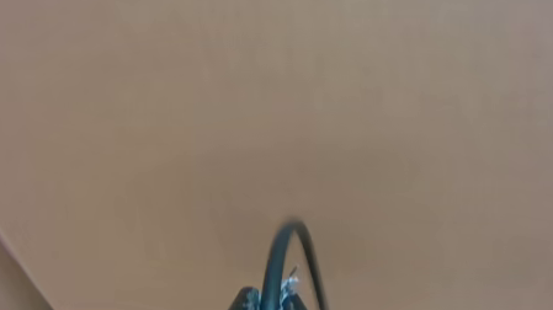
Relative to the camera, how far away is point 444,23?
31.2 centimetres

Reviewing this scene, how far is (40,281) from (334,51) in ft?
1.94

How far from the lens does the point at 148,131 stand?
412 mm

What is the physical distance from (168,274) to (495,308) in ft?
1.45

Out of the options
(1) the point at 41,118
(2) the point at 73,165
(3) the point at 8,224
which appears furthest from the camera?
(3) the point at 8,224

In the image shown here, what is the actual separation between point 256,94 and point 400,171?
0.538 feet

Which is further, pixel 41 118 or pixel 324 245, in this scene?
pixel 324 245

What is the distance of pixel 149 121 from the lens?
0.40 meters

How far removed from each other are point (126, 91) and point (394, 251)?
13.64 inches

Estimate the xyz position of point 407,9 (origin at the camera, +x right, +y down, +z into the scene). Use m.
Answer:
(0.100, -0.111, 0.309)

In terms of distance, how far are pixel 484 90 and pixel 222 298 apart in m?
0.44

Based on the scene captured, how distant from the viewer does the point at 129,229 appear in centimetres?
51.2

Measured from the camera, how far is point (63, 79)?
38.9 cm

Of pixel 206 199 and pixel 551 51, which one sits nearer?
pixel 551 51

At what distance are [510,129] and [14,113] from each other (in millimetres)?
496

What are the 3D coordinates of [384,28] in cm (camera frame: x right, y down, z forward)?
(8.6, -10.0, 32.0)

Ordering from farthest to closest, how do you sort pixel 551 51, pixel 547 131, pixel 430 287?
1. pixel 430 287
2. pixel 547 131
3. pixel 551 51

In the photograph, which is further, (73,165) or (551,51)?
(73,165)

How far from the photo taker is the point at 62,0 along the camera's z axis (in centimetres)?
34.0

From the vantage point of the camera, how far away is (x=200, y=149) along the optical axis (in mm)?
418

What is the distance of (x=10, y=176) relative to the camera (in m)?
0.48

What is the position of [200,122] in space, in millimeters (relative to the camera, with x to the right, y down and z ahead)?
(-76, -32, 397)

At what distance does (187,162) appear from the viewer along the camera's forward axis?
0.43 meters
